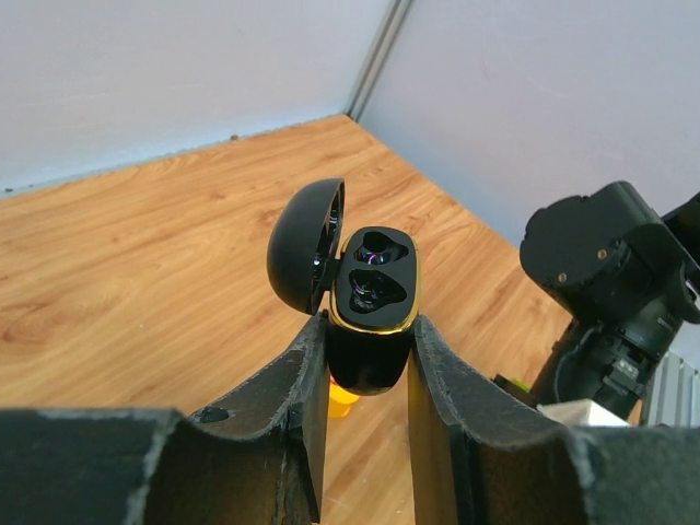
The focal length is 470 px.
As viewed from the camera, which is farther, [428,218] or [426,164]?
[426,164]

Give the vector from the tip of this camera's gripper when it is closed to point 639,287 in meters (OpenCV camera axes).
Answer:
(0.150, -0.005, 0.098)

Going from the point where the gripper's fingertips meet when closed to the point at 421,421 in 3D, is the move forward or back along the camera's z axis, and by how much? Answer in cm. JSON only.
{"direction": "back", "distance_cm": 4.2}

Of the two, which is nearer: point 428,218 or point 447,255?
point 447,255

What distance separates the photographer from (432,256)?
720 mm

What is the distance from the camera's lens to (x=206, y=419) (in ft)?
0.24

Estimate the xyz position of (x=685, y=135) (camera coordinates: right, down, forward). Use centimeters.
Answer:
(49.8, -19.0, 67.1)

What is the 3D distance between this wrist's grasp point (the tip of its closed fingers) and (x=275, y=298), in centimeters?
40.4

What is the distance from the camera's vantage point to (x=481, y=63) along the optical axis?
2.643 feet

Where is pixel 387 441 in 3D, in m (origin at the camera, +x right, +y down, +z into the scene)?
(0.038, 0.178, 0.467)

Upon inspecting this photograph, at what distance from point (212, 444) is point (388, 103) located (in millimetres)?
960

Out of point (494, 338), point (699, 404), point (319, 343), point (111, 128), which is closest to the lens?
point (319, 343)

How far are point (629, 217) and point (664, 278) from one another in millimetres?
48

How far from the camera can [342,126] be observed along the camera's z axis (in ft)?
2.95

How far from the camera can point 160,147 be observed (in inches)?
25.34

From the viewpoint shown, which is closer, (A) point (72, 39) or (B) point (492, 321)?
(A) point (72, 39)

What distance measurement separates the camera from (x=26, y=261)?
457mm

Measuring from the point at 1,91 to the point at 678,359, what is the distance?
1015 mm

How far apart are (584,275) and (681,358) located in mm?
747

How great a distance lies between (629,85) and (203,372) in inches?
28.07

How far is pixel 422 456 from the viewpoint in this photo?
0.10 meters

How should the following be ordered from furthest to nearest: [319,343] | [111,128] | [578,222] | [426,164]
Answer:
[426,164] > [111,128] > [578,222] > [319,343]

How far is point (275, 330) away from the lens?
20.09 inches

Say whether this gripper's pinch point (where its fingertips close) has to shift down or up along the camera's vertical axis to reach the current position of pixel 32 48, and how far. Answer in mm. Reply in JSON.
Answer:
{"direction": "up", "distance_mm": 215}

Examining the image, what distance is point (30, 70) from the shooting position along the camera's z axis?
0.46 meters

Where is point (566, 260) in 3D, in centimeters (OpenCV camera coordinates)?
(11.3, -0.1, 24.1)

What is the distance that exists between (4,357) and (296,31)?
556mm
